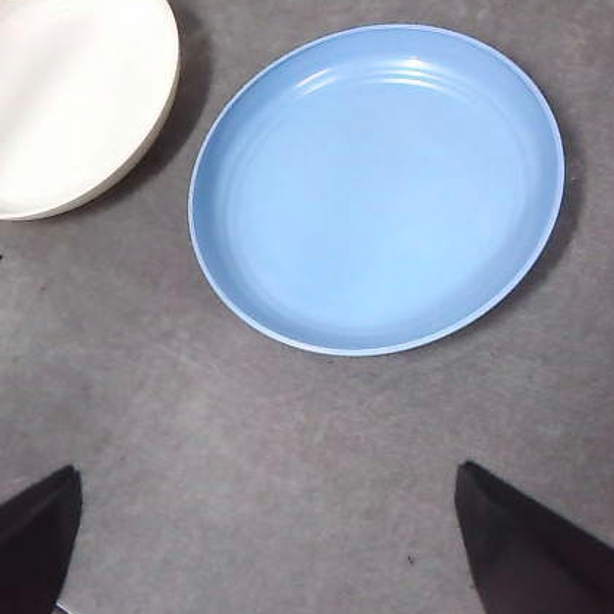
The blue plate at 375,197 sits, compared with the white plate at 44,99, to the right in the photo.
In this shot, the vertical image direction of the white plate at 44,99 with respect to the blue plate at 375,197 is up.
